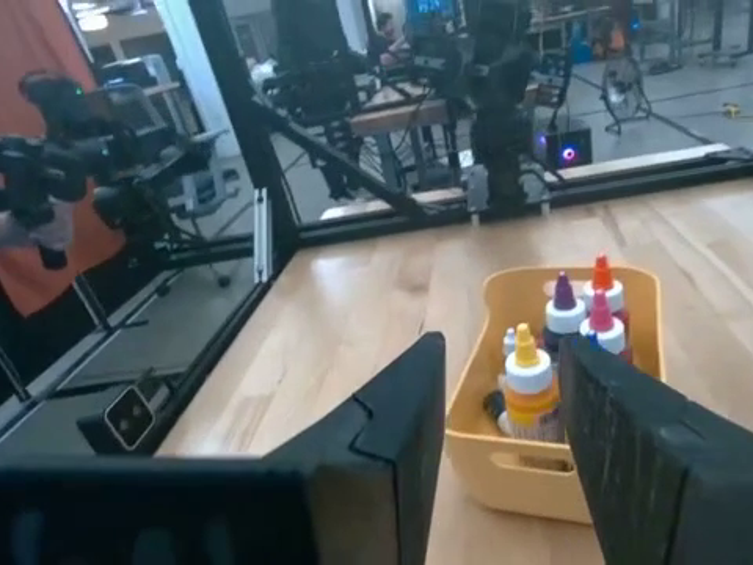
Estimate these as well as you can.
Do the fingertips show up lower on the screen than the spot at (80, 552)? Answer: no
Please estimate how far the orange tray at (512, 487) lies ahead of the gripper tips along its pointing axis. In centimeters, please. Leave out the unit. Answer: 14
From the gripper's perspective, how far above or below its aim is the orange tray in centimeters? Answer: down 16
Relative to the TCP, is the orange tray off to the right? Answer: yes
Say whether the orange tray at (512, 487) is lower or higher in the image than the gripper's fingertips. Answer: lower
